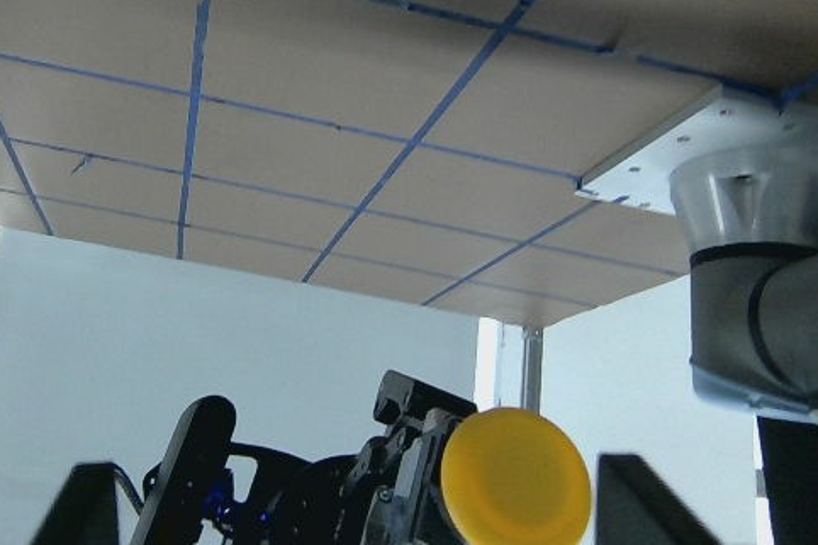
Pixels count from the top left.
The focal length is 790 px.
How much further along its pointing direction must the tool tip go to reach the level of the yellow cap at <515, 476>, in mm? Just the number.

88

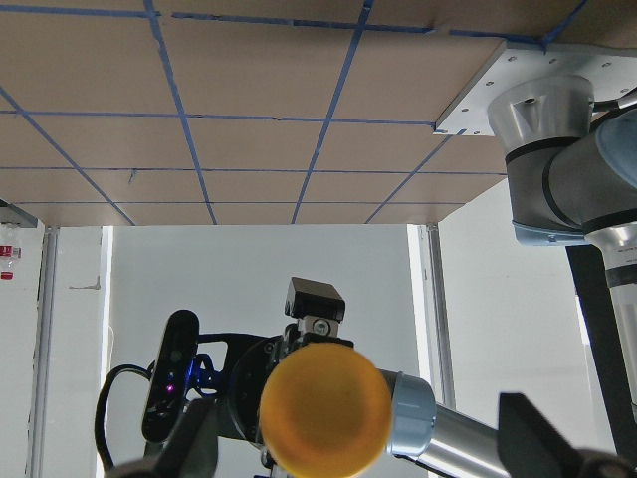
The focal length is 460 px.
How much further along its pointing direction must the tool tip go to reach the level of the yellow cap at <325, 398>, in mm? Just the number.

43

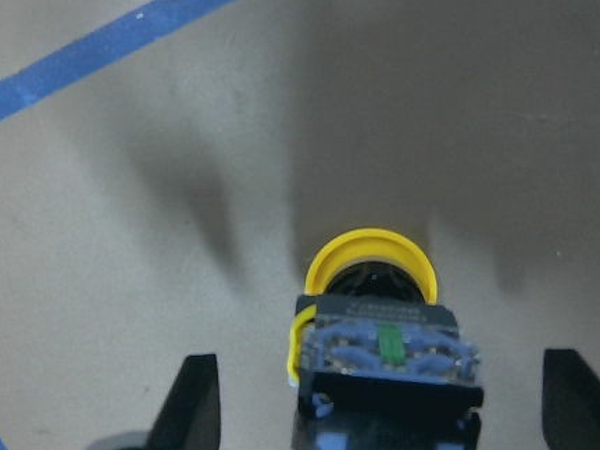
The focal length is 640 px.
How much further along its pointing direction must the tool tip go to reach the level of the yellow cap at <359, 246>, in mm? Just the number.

31

